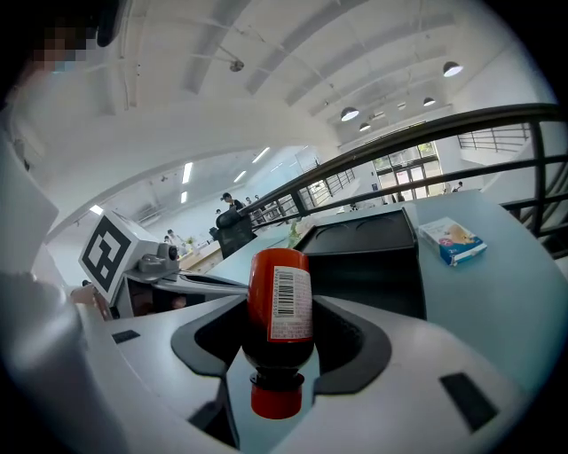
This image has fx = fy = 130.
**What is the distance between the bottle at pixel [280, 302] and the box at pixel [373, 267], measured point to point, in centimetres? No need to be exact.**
20cm.

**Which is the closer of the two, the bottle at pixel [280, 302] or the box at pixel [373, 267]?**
The bottle.

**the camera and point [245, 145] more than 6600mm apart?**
No.

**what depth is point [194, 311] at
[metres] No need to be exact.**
0.06m.

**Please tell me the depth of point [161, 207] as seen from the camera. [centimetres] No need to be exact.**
345cm.

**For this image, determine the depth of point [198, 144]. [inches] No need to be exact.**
80in.

